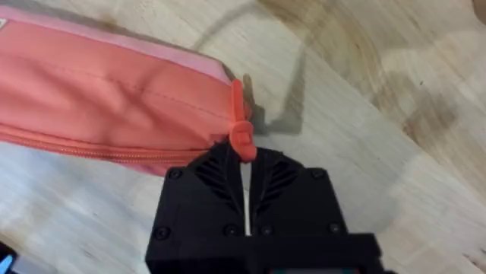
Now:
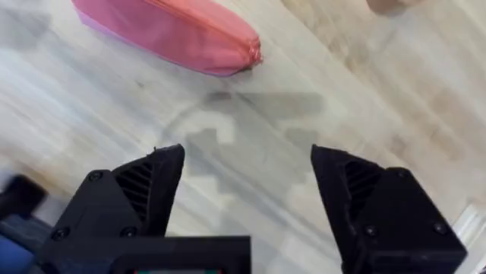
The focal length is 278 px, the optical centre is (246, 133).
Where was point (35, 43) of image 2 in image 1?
out of view
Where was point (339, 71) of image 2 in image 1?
[388, 142]
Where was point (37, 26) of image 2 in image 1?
out of view
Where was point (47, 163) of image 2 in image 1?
[6, 227]
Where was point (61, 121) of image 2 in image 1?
[4, 188]
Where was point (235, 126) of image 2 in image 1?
hidden
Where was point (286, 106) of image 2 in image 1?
hidden
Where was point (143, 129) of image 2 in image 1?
[96, 202]
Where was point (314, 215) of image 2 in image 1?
out of view
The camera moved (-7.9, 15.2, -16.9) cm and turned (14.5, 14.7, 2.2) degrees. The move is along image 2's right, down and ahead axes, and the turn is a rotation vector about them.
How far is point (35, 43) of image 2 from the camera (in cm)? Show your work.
Match in image 1: out of view, so can't triangulate
Depth ≈ 35.2 cm
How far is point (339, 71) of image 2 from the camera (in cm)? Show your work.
Match in image 1: (388, 142)
Lens distortion: small
With the camera's turn undone = (388, 142) rotated by (-14.5, -14.7, -2.2) degrees = (312, 207)
Disparity in y = 207 - 71 = 136 px
Pixels from centre = 207 - 133 = 74 px
Depth = (focal length · move down - pixels from centre · move ahead) / disparity = (278 · 15.2 - 74 · (-16.9)) / 136 = (4225.6 - (-1250.6)) / 136 = 5476.2 / 136 = 40.3 cm
